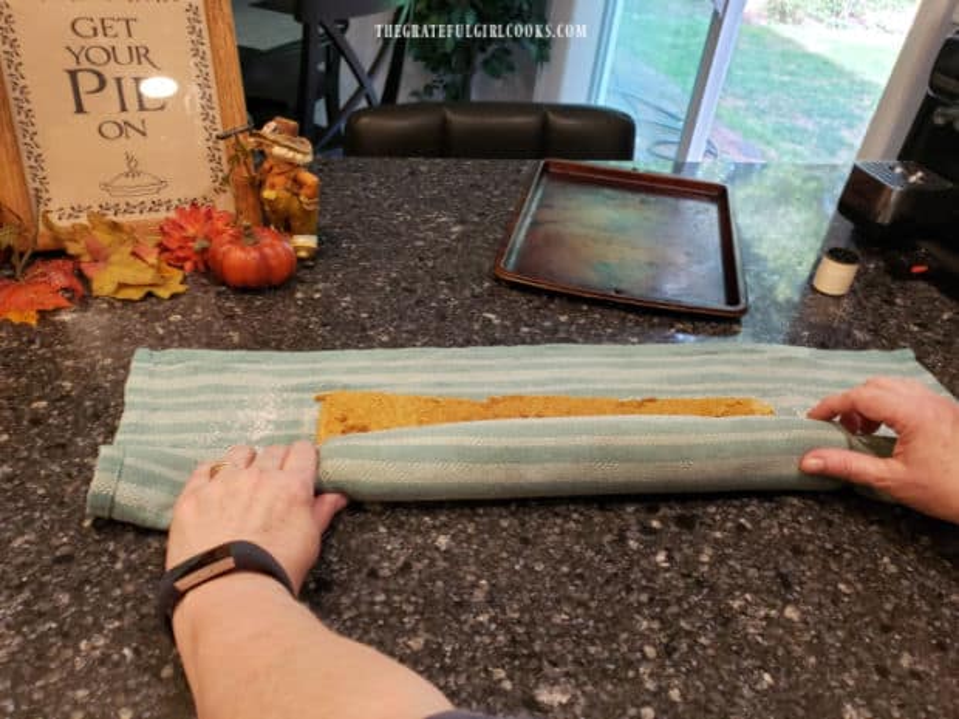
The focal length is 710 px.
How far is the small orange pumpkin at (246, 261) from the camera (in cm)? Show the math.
Endpoints: (207, 257), (297, 257)
Physical size ~ 11.9 cm
Apparent size = 297 - 207 = 90 px
Depth = focal length * physical size / apparent size = 710 * 11.9 / 90 = 93.9 cm
